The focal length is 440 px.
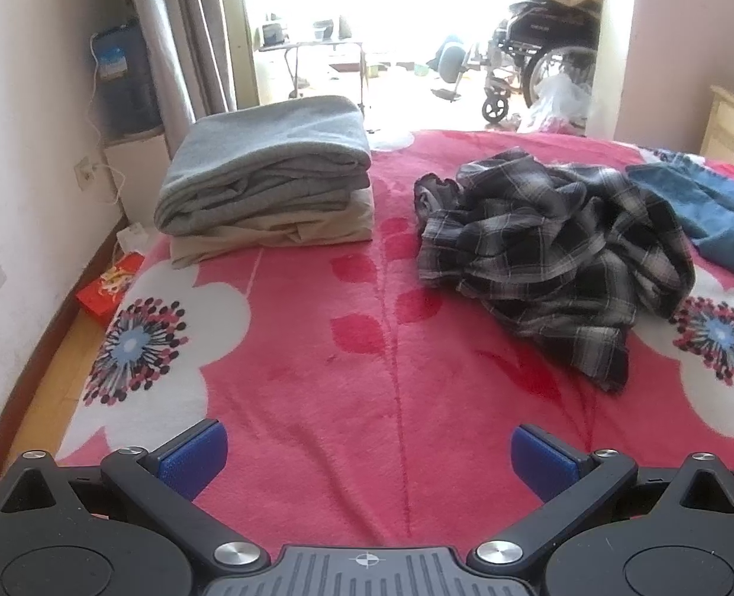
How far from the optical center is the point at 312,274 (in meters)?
0.44

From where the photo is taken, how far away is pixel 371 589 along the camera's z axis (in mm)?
53

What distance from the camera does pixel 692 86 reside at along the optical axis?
1327 mm

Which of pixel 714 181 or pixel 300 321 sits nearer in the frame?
pixel 300 321

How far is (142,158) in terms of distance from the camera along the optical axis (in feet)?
4.22

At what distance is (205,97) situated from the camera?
133.8 cm

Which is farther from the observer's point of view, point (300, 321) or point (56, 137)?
point (56, 137)

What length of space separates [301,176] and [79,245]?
1.08 metres

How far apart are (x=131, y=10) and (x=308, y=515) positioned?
1.52 m

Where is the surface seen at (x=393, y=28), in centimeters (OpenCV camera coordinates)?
(15.1, -155.3, 224.7)

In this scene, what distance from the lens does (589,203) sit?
391 mm

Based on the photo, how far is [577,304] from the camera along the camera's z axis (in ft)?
1.18

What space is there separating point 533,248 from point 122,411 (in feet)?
1.20

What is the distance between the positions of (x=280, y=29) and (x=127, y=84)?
0.85 metres

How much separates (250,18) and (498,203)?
170.7cm

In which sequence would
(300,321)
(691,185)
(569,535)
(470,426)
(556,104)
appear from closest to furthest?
1. (569,535)
2. (470,426)
3. (300,321)
4. (691,185)
5. (556,104)

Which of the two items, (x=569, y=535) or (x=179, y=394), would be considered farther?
(x=179, y=394)

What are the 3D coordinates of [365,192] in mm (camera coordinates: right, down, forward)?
(-2, -120, 503)

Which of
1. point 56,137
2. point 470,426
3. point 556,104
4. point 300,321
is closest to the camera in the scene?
point 470,426

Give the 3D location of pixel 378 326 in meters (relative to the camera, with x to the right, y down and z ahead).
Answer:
(0.010, 0.024, 0.389)

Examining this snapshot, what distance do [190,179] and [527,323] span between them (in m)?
0.35

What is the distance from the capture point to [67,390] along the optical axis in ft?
3.08

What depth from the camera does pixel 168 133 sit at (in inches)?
49.48
